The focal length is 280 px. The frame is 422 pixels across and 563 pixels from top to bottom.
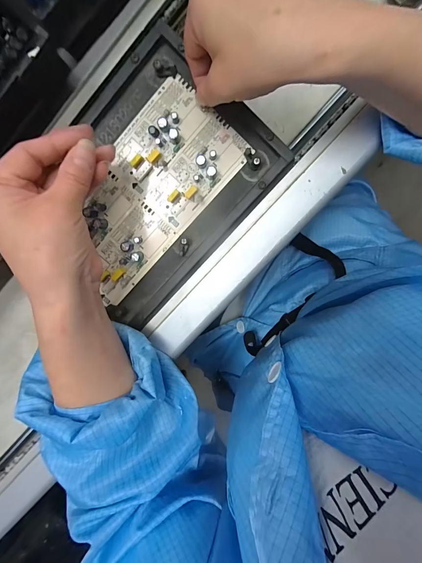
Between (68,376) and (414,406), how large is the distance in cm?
23.2

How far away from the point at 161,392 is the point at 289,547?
0.157 meters

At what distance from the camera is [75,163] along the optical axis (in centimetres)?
19.2

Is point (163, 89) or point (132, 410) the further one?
point (163, 89)

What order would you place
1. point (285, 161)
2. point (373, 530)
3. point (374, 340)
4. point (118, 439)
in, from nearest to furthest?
1. point (373, 530)
2. point (374, 340)
3. point (118, 439)
4. point (285, 161)

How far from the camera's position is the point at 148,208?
278 mm

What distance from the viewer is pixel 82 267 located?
0.196 metres

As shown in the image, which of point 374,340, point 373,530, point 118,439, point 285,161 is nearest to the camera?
point 373,530

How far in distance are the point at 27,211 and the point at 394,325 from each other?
254 millimetres

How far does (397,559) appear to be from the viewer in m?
0.138

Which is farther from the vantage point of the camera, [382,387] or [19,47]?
[19,47]

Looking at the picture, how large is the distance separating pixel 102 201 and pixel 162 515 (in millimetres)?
287

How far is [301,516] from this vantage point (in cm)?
14.5

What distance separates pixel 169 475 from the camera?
23.9 cm

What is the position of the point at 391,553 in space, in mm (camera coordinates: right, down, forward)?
(91, 137, 141)

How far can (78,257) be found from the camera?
19.2 cm

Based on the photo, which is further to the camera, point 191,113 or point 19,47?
point 191,113

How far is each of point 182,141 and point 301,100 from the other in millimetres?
187

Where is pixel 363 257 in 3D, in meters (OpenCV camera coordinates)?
(0.208, -0.033, 0.384)

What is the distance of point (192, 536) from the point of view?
0.232m

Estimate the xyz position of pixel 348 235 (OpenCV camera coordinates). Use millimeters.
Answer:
(213, -71, 434)

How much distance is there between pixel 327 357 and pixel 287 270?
9.88 inches

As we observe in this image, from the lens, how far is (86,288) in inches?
8.04
